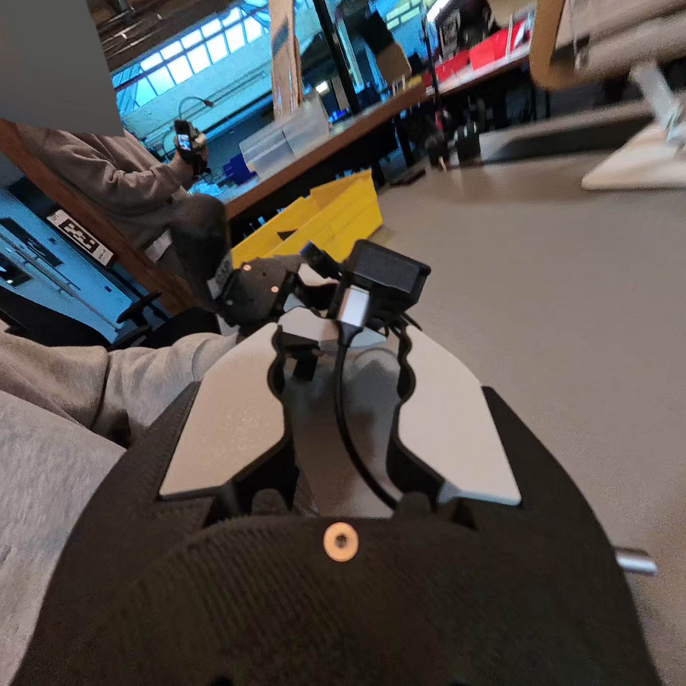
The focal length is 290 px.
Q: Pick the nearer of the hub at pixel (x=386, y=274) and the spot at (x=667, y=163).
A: The hub at pixel (x=386, y=274)
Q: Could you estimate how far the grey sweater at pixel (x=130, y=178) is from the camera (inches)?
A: Approximately 38.0 in
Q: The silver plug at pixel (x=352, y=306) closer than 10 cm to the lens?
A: No
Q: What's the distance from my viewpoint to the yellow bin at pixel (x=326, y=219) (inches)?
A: Approximately 19.9 in
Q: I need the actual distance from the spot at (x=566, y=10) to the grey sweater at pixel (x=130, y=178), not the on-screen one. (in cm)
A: Approximately 117.4 cm
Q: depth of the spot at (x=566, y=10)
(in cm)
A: Approximately 29.5 cm
